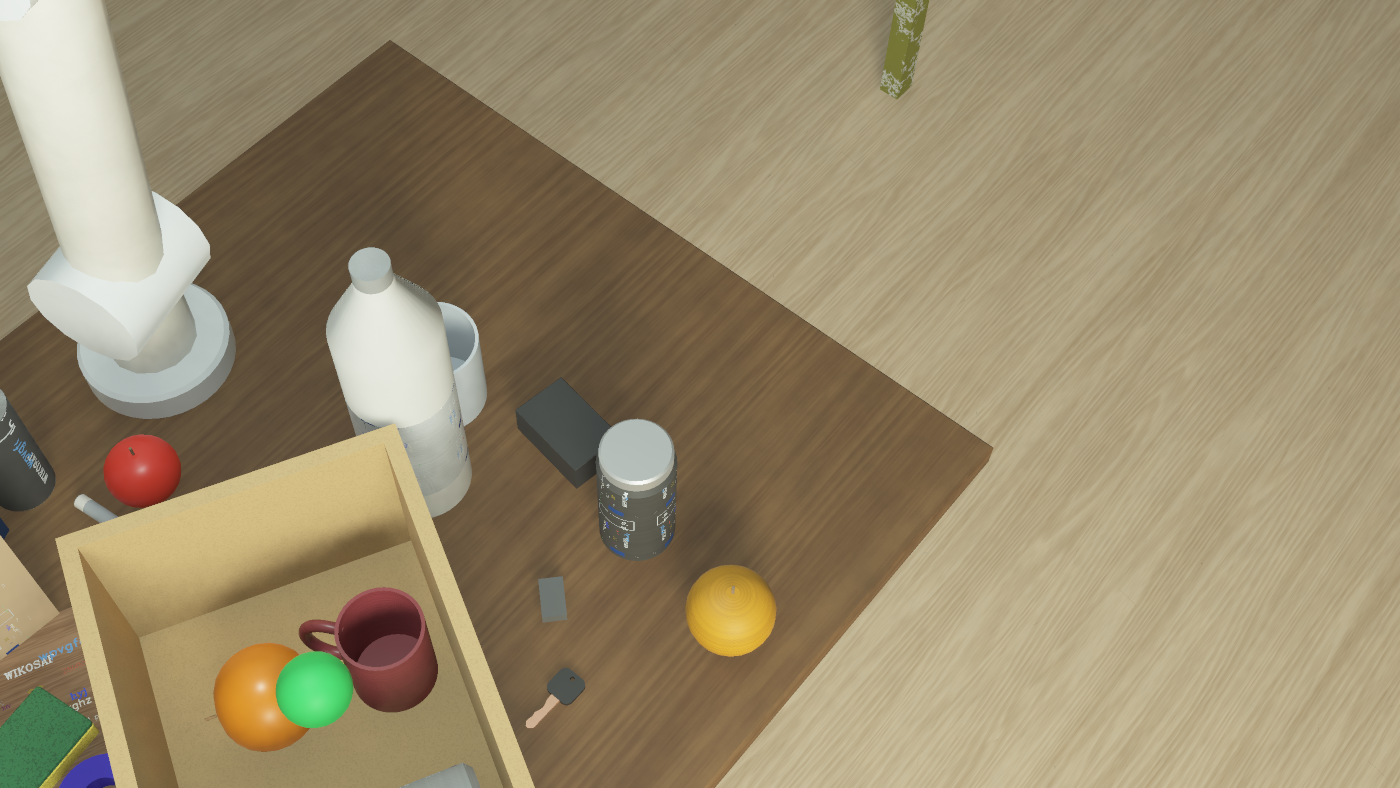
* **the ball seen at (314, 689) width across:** 0.05 metres.
